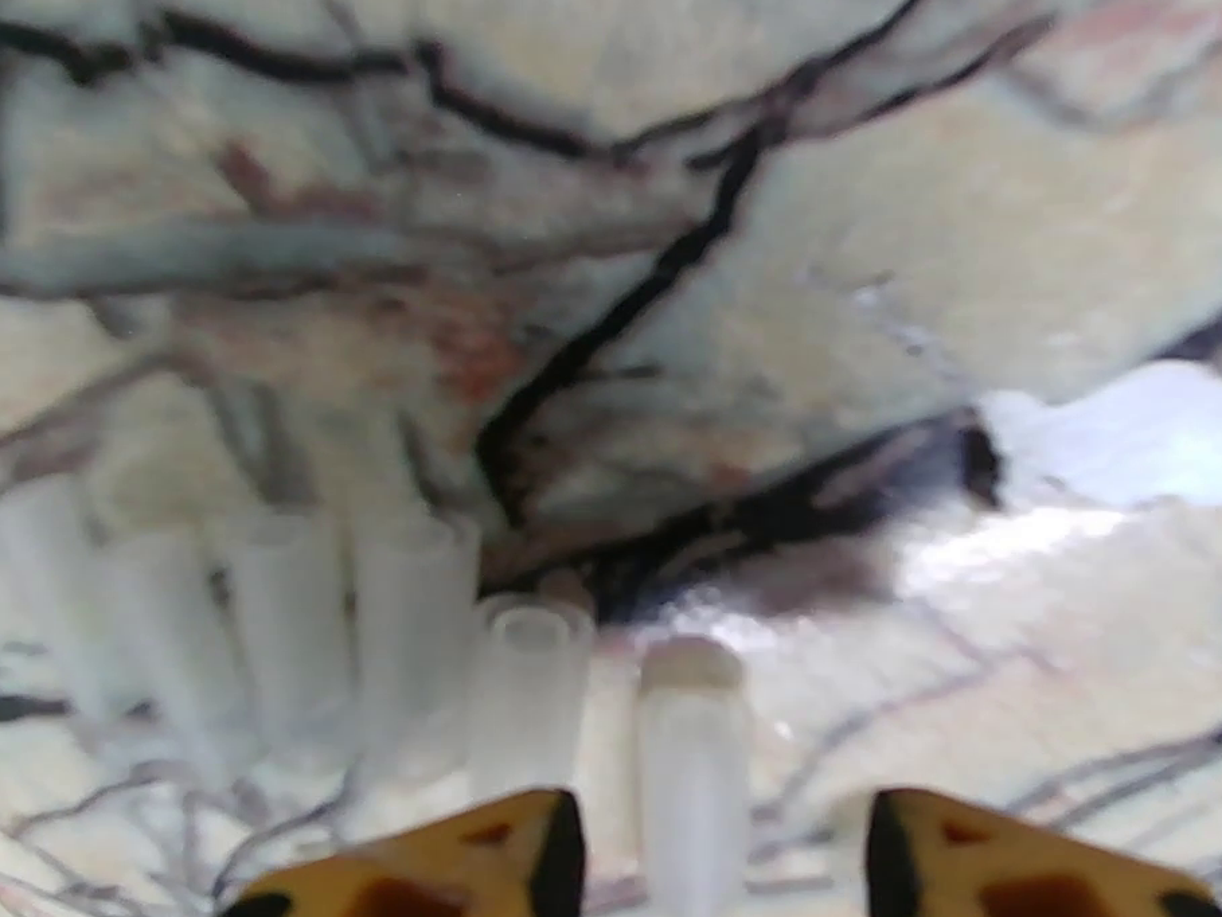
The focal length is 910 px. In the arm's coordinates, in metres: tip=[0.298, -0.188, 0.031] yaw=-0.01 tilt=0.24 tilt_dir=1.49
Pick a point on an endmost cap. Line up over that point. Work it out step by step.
Endmost cap: pixel (694, 784)
Going straight down, the gripper lands at: (676, 675)
Gap right in the picture ≈ 0.002 m
Gap up in the picture ≈ -0.020 m
Picture right, in the arm's axes = (cos(yaw), sin(yaw)) = (cos(-0.01), sin(-0.01)) = (1.000, -0.010)
Picture up, in the arm's axes = (-sin(yaw), cos(yaw)) = (0.010, 1.000)
Move = gap right × picture right + gap up × picture up = 0.002 × (1.000, -0.010) + (-0.020) × (0.010, 1.000) = (0.002, -0.020) m
New position = tip + move = (0.298, -0.188) + (0.002, -0.020) = (0.300, -0.208) m
Distance to move = √(0.002² + (-0.020)²) = 0.02010 m
Lined up before the move (within 0.02 m)? 0.02010 ≥ 0.02, so no
